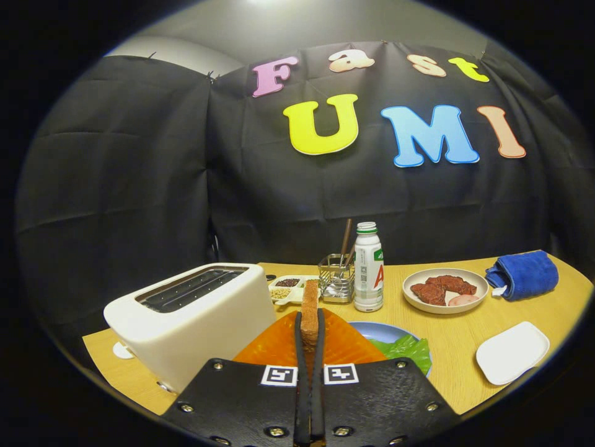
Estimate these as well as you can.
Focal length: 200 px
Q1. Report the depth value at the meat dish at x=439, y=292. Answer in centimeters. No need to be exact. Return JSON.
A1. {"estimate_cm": 33}

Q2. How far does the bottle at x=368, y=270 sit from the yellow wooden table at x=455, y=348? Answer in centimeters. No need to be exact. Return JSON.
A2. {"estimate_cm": 24}

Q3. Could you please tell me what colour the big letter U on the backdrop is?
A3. The big letter U is yellow.

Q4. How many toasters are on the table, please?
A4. One toaster.

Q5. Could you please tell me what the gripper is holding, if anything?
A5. A thin, brown, bread-like slice.

